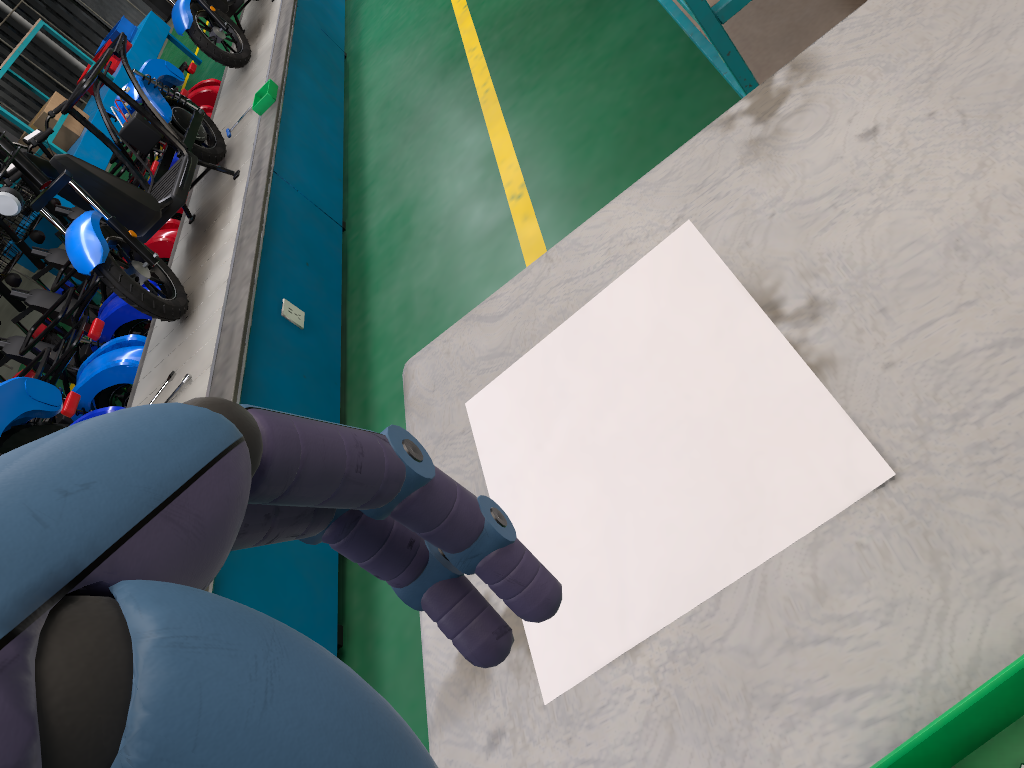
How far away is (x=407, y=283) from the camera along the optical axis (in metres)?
2.922

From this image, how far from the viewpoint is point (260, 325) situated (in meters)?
2.576

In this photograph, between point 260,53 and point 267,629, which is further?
point 260,53

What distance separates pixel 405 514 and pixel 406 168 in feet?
11.369

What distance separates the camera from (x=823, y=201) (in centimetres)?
62.1

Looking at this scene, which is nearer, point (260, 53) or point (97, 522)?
point (97, 522)

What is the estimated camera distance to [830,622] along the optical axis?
17.81 inches

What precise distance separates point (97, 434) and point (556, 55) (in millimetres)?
3254

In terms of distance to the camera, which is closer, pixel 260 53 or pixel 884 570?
pixel 884 570

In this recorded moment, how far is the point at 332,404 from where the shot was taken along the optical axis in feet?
8.672

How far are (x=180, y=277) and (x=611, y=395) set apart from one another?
2944 millimetres

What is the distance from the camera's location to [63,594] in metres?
0.080

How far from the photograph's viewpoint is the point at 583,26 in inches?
121.04

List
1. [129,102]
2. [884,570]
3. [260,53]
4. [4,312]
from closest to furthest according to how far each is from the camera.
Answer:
1. [884,570]
2. [129,102]
3. [260,53]
4. [4,312]

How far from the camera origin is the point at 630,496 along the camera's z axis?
0.593m

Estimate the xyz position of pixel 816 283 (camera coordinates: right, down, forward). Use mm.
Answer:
(218, -72, 584)

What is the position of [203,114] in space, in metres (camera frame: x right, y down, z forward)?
(-1.385, -1.210, 3.655)

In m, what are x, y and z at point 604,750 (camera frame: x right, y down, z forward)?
(0.057, 0.226, 0.502)

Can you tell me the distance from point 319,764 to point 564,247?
759 mm

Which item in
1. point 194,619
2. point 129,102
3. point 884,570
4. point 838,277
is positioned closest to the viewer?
point 194,619

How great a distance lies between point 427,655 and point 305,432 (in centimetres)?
54.1

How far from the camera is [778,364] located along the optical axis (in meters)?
0.568

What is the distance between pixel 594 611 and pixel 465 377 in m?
0.318
